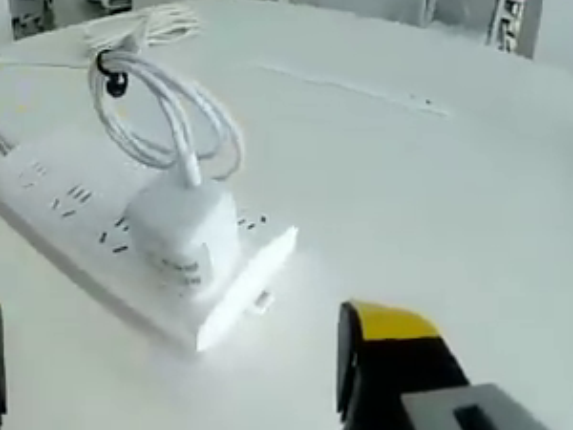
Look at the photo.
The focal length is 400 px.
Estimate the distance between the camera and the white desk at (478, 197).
33.0 cm
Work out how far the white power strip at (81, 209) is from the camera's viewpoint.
21.5 cm
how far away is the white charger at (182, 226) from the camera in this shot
15.1 cm
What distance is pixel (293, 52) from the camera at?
61.1 cm
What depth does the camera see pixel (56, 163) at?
24.3 cm
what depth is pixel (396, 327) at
10.1 cm
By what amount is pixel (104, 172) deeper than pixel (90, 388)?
8.5 cm
